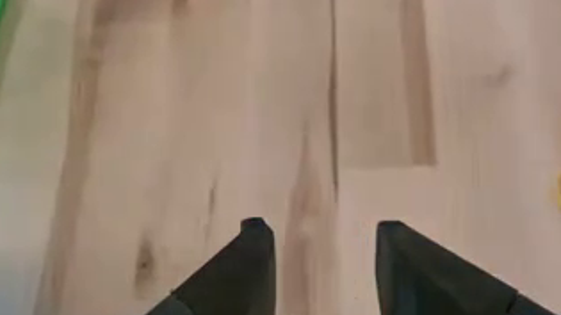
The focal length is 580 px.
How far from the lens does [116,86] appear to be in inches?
11.42

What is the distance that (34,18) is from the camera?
1.032 feet

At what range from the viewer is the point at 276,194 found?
10.07 inches

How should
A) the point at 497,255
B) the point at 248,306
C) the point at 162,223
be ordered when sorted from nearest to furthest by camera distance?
the point at 248,306 < the point at 497,255 < the point at 162,223

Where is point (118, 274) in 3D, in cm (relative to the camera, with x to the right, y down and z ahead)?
(-7.0, 5.1, 25.0)

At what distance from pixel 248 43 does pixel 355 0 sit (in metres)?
0.059

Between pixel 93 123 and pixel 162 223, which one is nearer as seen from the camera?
pixel 162 223

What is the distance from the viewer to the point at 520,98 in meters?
0.260

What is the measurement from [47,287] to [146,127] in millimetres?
85

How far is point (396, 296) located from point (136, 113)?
0.706ft

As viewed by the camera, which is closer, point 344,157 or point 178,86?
point 344,157

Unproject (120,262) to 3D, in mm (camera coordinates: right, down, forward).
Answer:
(-70, 46, 252)

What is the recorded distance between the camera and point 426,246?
93 millimetres

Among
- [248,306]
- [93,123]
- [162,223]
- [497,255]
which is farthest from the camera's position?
[93,123]

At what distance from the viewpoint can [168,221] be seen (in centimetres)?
25.7

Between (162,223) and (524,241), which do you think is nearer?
(524,241)

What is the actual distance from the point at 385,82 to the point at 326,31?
0.136 ft

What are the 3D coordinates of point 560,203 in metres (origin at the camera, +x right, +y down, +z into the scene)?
(0.115, 0.019, 0.238)

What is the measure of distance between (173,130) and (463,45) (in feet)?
0.474

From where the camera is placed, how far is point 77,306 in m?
0.247

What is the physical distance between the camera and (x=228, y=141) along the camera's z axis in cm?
27.0

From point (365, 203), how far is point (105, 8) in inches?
6.99

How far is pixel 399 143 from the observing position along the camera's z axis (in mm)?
259
